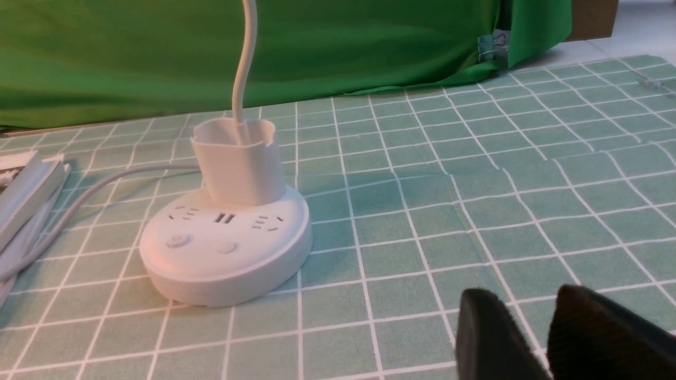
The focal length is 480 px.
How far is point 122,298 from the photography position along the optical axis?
35.9 cm

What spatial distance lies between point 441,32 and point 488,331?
567 millimetres

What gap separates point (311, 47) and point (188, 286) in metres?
0.376

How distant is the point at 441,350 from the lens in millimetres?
295

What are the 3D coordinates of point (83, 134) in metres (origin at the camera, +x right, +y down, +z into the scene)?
(-0.320, -0.076, 0.605)

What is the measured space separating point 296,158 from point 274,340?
23.6 centimetres

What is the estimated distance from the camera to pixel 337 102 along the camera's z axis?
61.2 centimetres

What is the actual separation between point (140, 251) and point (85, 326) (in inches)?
2.46

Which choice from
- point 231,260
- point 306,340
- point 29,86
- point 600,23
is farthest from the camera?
point 600,23

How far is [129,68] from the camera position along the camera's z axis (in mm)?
616

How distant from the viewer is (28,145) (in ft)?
1.953

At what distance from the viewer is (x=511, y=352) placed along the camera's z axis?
0.293ft

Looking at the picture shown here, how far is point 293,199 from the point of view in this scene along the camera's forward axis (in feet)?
1.297

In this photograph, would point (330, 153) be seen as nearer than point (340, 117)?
Yes

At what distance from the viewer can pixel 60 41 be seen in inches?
23.46

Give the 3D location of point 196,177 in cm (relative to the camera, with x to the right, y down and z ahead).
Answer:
(-14.6, -1.8, 49.4)

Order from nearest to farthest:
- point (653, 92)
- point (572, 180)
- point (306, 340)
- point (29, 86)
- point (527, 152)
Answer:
point (306, 340)
point (572, 180)
point (527, 152)
point (653, 92)
point (29, 86)

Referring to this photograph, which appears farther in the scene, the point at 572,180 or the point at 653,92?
the point at 653,92

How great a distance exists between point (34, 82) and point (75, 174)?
0.579ft

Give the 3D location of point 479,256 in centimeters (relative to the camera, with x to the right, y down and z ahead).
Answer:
(10.6, 4.6, 35.8)

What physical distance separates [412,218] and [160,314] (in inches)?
8.25

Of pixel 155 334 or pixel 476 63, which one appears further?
pixel 476 63

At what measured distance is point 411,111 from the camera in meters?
0.572
